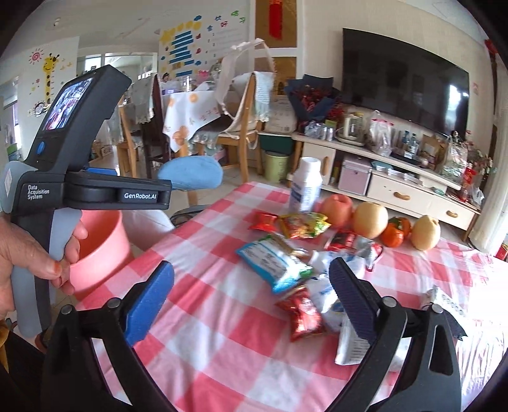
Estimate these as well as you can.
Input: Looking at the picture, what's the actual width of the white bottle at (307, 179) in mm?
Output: 60
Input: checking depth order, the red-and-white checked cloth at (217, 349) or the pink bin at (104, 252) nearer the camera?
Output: red-and-white checked cloth
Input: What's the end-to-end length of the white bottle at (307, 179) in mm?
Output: 115
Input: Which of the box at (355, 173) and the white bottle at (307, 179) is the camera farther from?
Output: box
